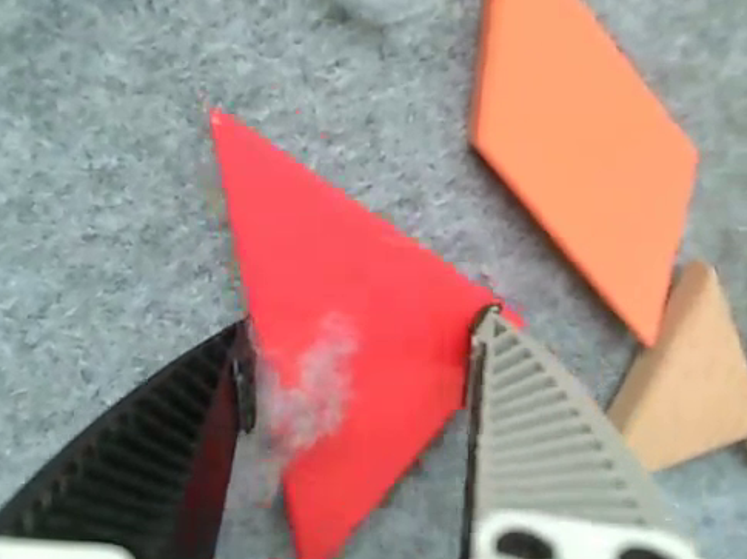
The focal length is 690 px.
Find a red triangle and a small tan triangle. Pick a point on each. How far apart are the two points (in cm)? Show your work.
Red triangle: at (318, 259), depth: about 11.9 cm
Small tan triangle: at (687, 402), depth: about 12.3 cm
Offset across the image: about 7.0 cm
Depth offset = 12.3 - 11.9 = 0.4 cm
Total distance = sqrt(offset across the image^2 + depth offset^2) = sqrt(7.0^2 + 0.4^2) = 7.0 cm
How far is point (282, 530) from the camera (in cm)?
14.5
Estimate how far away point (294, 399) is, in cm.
12.7
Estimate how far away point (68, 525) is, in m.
0.08
